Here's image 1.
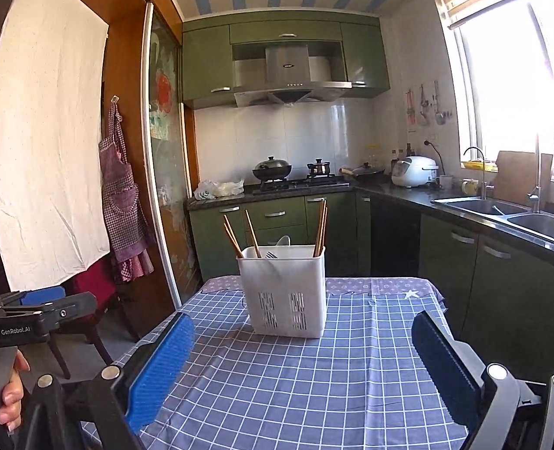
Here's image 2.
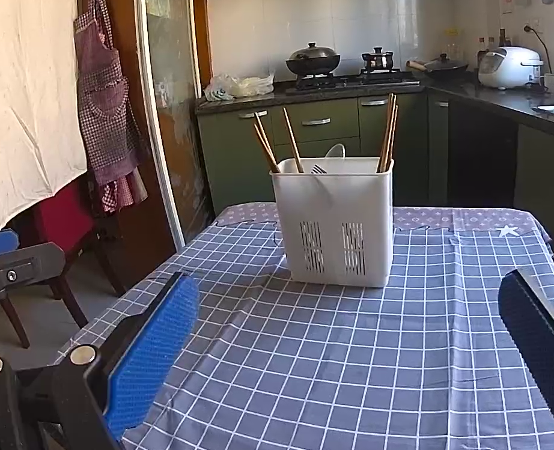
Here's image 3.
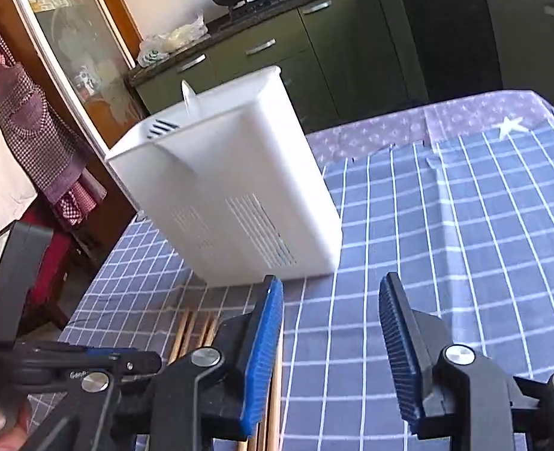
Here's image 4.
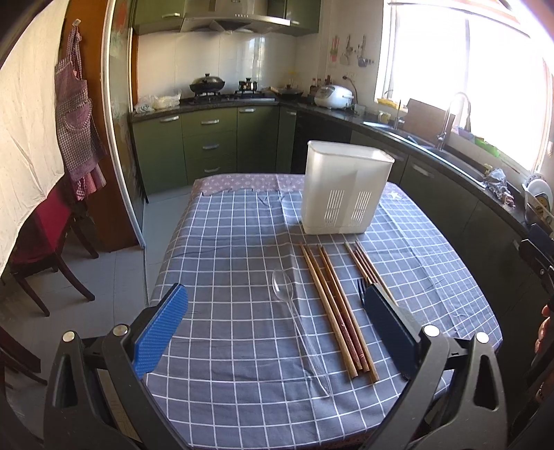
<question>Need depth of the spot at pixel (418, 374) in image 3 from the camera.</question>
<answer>7 centimetres.</answer>
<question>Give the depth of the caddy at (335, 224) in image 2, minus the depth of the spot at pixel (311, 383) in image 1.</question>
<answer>10 centimetres.</answer>
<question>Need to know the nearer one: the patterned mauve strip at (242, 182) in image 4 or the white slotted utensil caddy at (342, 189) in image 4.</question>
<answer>The white slotted utensil caddy.</answer>
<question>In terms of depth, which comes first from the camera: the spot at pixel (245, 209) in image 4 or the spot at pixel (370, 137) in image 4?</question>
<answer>The spot at pixel (245, 209) in image 4.</answer>
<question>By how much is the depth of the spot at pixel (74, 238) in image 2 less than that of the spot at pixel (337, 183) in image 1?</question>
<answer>59 centimetres.</answer>
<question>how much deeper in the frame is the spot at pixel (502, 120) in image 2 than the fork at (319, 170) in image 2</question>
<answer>68 centimetres.</answer>
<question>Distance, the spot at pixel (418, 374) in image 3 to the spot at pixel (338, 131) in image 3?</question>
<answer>44 centimetres.</answer>
